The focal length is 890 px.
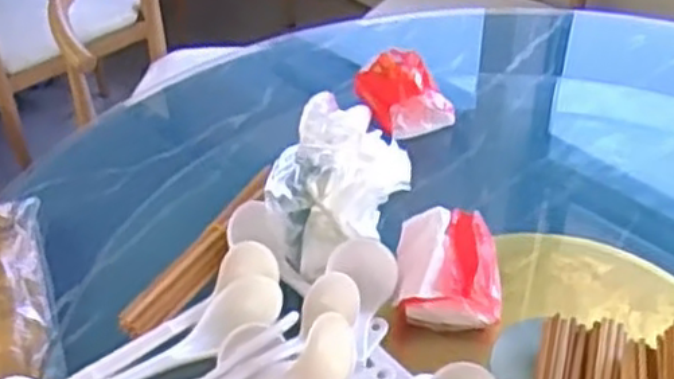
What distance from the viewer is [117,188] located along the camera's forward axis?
1130mm

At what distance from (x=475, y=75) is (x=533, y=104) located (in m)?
0.104

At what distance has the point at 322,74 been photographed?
131.7 cm

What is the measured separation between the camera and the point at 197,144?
1185 mm

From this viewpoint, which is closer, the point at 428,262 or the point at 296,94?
the point at 428,262

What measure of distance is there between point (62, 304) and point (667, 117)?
830 millimetres

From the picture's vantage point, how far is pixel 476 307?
889 millimetres

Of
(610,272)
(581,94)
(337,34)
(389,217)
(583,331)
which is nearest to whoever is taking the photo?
(583,331)

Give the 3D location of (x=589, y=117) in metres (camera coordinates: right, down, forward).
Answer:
(0.347, -0.098, 1.234)

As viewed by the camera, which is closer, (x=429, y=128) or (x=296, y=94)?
(x=429, y=128)

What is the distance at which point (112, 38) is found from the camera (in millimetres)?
1990

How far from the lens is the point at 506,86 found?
4.208 ft

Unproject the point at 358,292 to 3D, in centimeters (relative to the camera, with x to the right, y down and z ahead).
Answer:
(2.1, 10.1, 86.9)

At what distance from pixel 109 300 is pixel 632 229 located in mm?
636

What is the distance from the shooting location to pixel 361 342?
0.861 meters

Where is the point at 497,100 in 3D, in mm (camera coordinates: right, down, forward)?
(223, -124, 1249)

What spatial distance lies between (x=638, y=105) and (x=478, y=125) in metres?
0.236

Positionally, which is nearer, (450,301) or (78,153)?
(450,301)

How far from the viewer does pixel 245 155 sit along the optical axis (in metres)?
1.174

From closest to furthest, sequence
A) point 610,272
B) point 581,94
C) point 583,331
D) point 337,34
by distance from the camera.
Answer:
point 583,331 < point 610,272 < point 581,94 < point 337,34

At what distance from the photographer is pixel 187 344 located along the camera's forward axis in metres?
0.864

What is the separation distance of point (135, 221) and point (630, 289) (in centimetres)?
56.7

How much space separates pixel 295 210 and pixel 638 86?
593 mm
